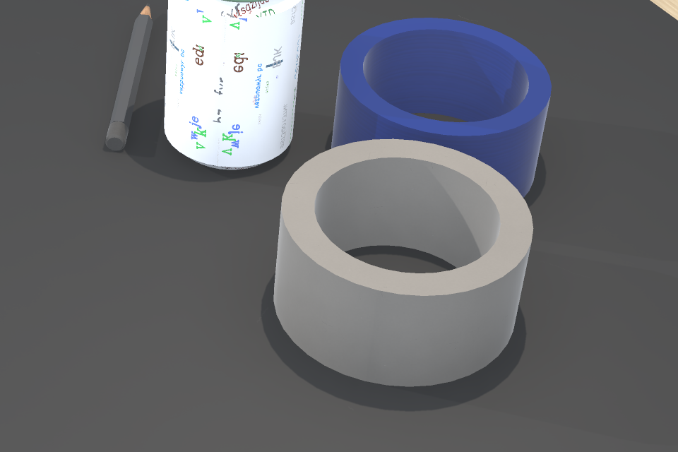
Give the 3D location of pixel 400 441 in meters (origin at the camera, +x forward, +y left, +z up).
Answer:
(0.661, -0.024, -0.083)

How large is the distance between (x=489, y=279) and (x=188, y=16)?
0.592 ft

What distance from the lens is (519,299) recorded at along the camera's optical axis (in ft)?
2.315

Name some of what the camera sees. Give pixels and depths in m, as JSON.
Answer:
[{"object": "pencil", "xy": [129, 81], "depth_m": 0.821}]

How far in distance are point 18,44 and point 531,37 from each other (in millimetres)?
266

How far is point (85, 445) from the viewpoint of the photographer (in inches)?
25.36

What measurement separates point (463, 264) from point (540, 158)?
0.099 m

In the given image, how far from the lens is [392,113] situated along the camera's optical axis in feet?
2.461

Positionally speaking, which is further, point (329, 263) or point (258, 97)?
point (258, 97)

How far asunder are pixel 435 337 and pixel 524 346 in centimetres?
5.6

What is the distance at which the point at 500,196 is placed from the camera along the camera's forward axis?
2.327ft

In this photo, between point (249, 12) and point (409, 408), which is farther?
point (249, 12)

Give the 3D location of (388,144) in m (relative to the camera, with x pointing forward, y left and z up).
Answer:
(0.731, -0.021, 0.035)

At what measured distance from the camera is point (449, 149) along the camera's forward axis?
2.404 ft

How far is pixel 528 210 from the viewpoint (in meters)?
0.704

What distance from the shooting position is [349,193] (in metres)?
0.728

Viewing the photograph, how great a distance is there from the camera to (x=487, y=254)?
2.226 ft

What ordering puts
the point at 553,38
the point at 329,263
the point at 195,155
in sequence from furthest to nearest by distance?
1. the point at 553,38
2. the point at 195,155
3. the point at 329,263
